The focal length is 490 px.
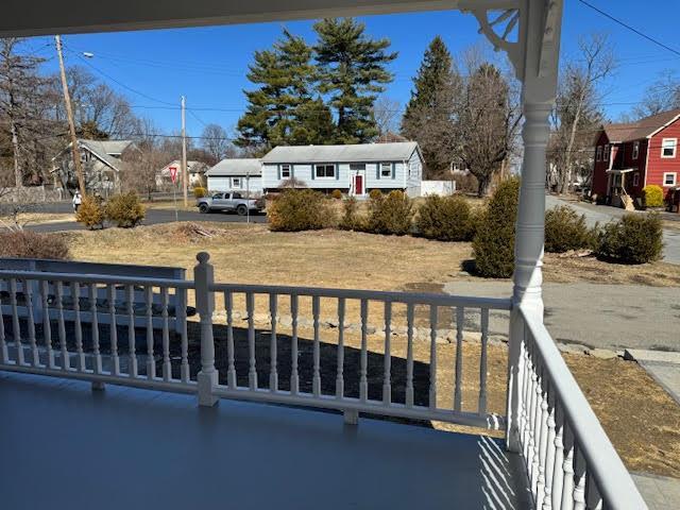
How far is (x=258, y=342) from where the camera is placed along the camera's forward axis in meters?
5.86

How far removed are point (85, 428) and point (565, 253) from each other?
38.3 ft

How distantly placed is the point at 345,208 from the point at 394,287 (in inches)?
350

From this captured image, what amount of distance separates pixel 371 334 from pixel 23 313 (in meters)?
4.69

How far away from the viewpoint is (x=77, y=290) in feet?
10.7

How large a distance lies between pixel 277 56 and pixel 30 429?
35940 millimetres

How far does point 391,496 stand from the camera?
2.20 metres

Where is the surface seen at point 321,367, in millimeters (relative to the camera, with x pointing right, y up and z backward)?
(-188, -1131, -4926)

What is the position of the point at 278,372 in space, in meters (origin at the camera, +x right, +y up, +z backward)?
(-0.60, -1.16, -4.83)

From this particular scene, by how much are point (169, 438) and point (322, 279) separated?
709 cm

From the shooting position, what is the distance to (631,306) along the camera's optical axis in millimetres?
7734

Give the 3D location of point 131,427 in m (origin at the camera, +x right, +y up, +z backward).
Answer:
(-1.20, -1.00, -2.81)

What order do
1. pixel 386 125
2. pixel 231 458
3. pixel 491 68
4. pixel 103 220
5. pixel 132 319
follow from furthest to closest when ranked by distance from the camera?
pixel 386 125, pixel 491 68, pixel 103 220, pixel 132 319, pixel 231 458

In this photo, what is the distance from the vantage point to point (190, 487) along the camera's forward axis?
7.41ft

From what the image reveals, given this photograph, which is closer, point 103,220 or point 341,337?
point 341,337

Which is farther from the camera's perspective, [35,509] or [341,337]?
[341,337]

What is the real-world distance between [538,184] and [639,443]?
2.30 m

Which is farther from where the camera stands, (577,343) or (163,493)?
(577,343)

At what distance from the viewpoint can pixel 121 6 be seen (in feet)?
8.79

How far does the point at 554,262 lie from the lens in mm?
11484

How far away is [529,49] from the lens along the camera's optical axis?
2297mm

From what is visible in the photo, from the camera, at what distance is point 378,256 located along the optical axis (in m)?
12.8

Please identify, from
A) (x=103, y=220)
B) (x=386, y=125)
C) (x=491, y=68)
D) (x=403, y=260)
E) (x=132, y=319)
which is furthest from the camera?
(x=386, y=125)
